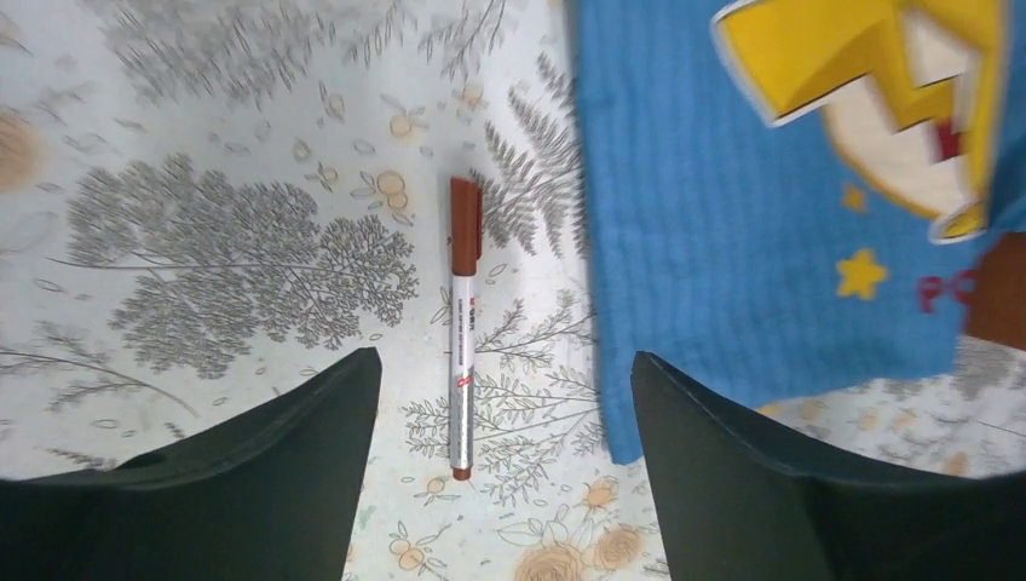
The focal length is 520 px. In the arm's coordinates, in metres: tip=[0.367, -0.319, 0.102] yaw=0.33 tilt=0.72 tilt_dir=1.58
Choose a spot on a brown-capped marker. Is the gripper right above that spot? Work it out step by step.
Brown-capped marker: at (461, 327)
Where the gripper would land: (458, 300)
Gap right in the image ≈ 0.001 m
Gap up in the image ≈ -0.012 m
Image right, in the arm's axes = (cos(yaw), sin(yaw)) = (cos(0.33), sin(0.33)) = (0.946, 0.324)
Image up, in the arm's axes = (-sin(yaw), cos(yaw)) = (-0.324, 0.946)
Move = gap right × image right + gap up × image up = 0.001 × (0.946, 0.324) + (-0.012) × (-0.324, 0.946) = (0.005, -0.011) m
New position = tip + move = (0.367, -0.319) + (0.005, -0.011) = (0.372, -0.330) m
Length of the move = √(0.005² + (-0.011)²) = 0.012 m
Lined up (within 0.02 m)? 0.012 < 0.02, so yes
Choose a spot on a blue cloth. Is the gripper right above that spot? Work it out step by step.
Blue cloth: at (751, 218)
Where the gripper would land: (458, 300)
Gap right in the image ≈ 0.144 m
Gap up in the image ≈ 0.035 m
Image right, in the arm's axes = (cos(yaw), sin(yaw)) = (cos(0.33), sin(0.33)) = (0.946, 0.324)
Image up, in the arm's axes = (-sin(yaw), cos(yaw)) = (-0.324, 0.946)
Move = gap right × image right + gap up × image up = 0.144 × (0.946, 0.324) + 0.035 × (-0.324, 0.946) = (0.125, 0.080) m
New position = tip + move = (0.367, -0.319) + (0.125, 0.080) = (0.492, -0.239) m
Length of the move = √(0.125² + 0.080²) = 0.148 m
Lined up (within 0.02 m)? 0.148 ≥ 0.02, so no
